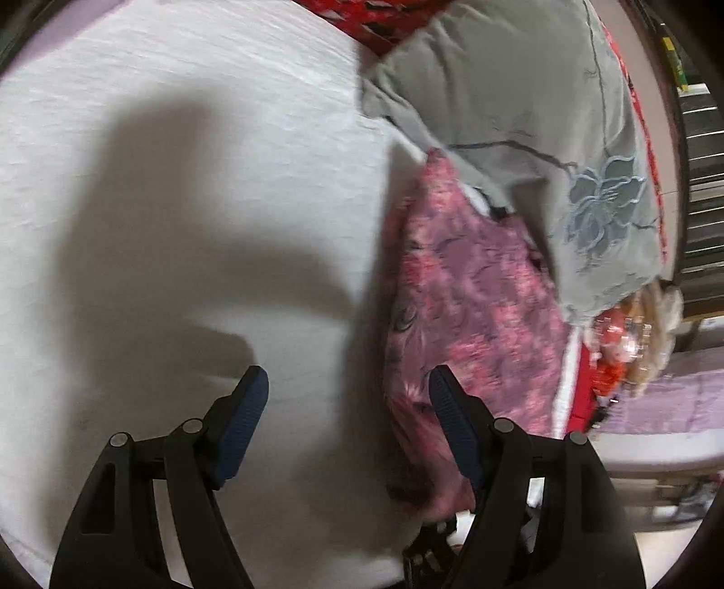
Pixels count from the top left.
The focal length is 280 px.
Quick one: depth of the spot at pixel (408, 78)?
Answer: 15.2 centimeters.
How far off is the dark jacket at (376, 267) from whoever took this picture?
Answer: I don't see any dark jacket in this image.
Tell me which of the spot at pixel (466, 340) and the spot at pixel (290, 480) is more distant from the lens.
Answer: The spot at pixel (466, 340).
